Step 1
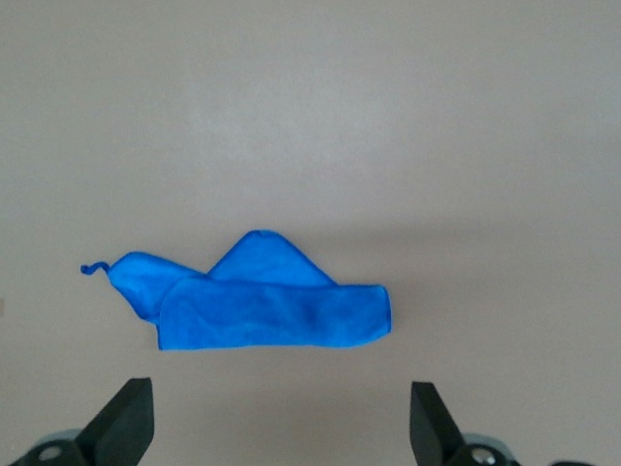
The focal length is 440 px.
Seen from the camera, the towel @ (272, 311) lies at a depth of 54cm.
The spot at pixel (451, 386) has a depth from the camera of 57cm.
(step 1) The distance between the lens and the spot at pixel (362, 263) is 55cm.
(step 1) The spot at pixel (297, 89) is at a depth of 52cm.
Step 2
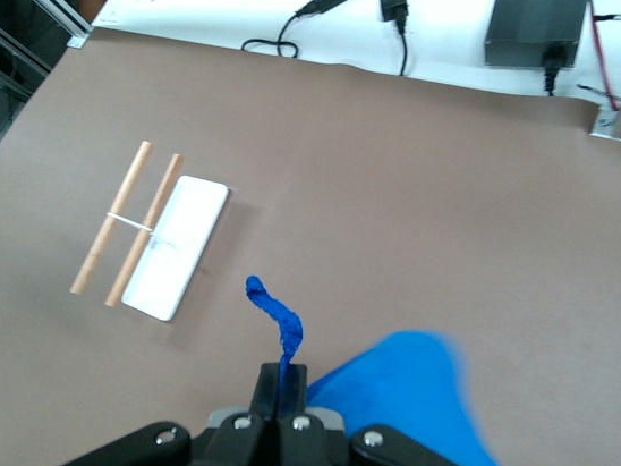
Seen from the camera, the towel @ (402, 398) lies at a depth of 36cm.
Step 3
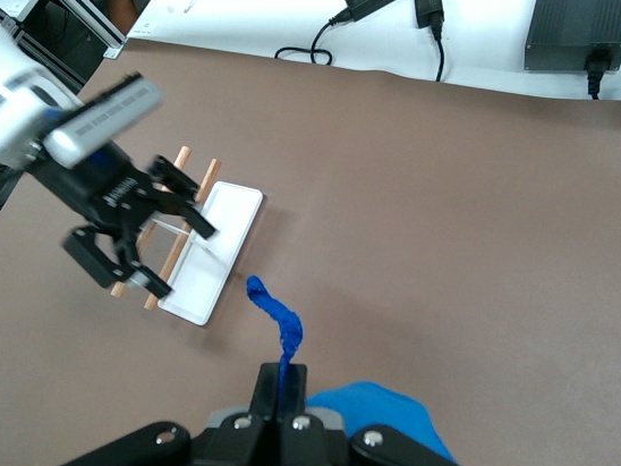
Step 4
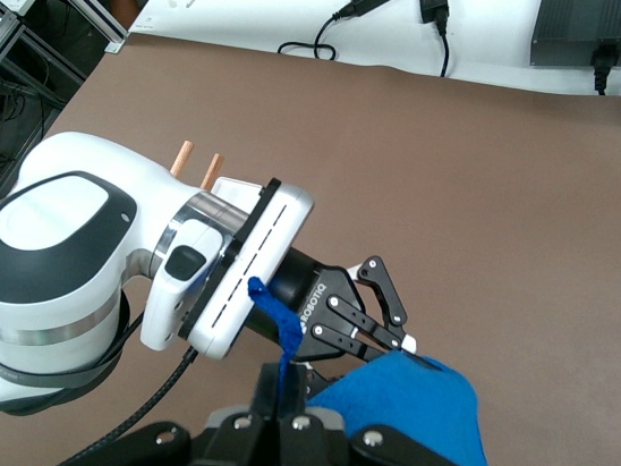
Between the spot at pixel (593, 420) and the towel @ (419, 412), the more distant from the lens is the spot at pixel (593, 420).
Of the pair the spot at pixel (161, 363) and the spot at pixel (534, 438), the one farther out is the spot at pixel (161, 363).
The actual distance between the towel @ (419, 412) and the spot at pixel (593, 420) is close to 40cm.
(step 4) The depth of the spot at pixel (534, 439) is 47cm.
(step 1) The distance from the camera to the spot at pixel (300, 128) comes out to 53cm.
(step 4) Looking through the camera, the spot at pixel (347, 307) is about 32cm away.
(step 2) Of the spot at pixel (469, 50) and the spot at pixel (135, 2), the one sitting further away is the spot at pixel (135, 2).
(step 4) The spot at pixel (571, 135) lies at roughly 58cm from the camera.
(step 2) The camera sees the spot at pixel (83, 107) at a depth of 100cm.
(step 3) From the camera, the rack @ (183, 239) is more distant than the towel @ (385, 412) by 53cm.
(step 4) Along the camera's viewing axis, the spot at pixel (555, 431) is 47cm out.
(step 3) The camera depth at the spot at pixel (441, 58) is 72cm.
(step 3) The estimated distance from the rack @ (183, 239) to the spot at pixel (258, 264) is 13cm.
